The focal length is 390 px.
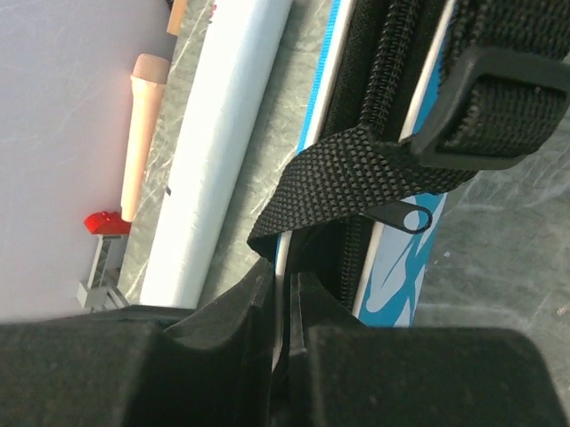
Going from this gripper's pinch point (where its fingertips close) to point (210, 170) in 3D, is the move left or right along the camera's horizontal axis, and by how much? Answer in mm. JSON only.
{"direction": "left", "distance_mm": 71}

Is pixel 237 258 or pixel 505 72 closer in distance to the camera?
pixel 505 72

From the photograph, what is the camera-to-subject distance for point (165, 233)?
39.6cm

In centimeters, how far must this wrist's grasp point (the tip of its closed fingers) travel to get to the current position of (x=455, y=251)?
17.1

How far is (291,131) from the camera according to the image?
0.365 m

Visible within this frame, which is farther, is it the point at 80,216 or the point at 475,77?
the point at 80,216

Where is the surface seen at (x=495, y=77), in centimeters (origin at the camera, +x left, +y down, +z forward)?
(-4.4, -2.8, 7.9)

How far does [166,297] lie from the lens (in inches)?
16.52

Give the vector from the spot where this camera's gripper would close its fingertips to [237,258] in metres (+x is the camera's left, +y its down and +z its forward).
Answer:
(0.051, 0.031, 0.272)

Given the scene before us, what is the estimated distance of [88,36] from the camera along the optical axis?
458 millimetres

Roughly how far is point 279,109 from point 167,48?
24.2cm

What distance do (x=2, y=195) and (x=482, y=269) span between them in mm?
534

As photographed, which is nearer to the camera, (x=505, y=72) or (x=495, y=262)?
(x=505, y=72)

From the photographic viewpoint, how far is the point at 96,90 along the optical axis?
49.4cm

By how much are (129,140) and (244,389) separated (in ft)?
1.719

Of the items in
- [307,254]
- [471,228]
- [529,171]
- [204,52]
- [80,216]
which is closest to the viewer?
[307,254]

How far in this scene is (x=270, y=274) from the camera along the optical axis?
0.117 meters

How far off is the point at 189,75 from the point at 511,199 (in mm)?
377

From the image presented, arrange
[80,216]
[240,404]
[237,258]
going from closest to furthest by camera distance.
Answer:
[240,404] → [237,258] → [80,216]

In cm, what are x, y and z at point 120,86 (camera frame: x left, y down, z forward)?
(21.5, -16.7, 51.2)

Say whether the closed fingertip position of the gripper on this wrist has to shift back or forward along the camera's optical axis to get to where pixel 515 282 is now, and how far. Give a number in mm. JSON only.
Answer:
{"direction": "forward", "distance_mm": 95}

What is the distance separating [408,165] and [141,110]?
1.587 ft

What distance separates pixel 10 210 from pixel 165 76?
10.19 inches

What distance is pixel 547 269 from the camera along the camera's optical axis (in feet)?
0.765

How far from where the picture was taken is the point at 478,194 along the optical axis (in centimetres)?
25.8

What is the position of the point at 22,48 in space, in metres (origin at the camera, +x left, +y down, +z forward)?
(0.283, -0.178, 0.422)

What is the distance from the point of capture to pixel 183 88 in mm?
474
